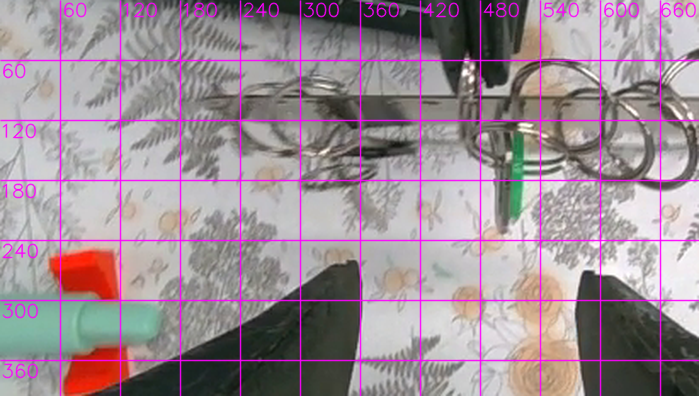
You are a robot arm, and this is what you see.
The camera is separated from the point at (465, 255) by 41.3 cm.
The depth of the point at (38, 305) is 41.0 cm.
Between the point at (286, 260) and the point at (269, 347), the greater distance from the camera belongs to the point at (286, 260).
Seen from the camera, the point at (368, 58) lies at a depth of 43.7 cm.
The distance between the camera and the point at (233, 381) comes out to 9.1 cm.
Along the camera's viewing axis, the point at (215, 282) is 43.1 cm out.
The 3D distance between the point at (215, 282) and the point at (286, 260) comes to 4.2 cm.
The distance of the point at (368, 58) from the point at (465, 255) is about 13.0 cm.
